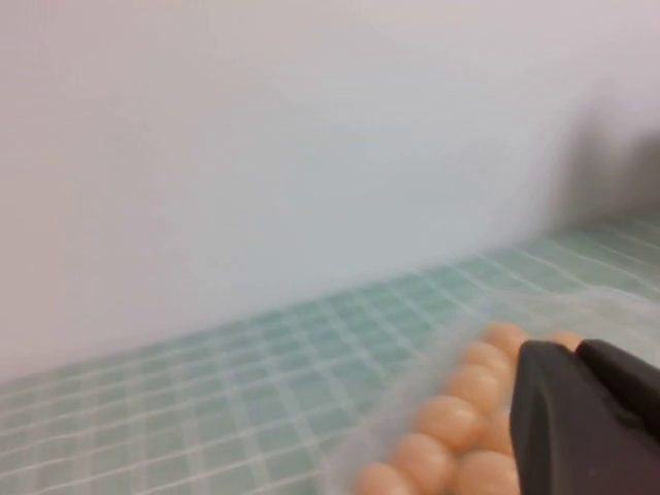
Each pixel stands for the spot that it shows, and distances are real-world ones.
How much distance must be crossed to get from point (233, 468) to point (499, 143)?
483mm

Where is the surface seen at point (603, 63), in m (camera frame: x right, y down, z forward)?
(0.328, -0.230, 0.764)

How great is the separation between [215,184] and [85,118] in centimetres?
13.9

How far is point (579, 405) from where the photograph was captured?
0.088 m

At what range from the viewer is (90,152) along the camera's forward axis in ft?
2.013

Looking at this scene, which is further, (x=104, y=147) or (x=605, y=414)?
(x=104, y=147)

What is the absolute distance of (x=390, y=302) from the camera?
74.3 cm

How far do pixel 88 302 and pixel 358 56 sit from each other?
1.267 feet

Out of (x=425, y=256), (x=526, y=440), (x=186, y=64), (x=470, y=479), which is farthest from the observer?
(x=425, y=256)

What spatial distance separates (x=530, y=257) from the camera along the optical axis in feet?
2.636

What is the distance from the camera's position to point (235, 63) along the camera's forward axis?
0.626 m

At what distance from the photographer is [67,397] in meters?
0.656

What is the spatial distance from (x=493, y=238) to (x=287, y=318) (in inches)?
11.02

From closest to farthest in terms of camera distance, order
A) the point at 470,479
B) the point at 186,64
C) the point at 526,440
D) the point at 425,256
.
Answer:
the point at 526,440
the point at 470,479
the point at 186,64
the point at 425,256

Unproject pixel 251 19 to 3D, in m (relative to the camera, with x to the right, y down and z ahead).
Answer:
(-0.079, -0.229, 0.616)

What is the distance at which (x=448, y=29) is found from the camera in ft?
2.251

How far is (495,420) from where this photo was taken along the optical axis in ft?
1.439

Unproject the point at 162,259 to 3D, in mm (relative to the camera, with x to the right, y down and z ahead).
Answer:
(-182, 6, 674)

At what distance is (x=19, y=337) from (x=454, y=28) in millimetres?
568

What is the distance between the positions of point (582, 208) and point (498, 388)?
1.463 ft

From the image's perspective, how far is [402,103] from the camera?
698 mm

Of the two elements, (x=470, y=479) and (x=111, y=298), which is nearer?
(x=470, y=479)

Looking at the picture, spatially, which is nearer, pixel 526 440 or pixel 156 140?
pixel 526 440
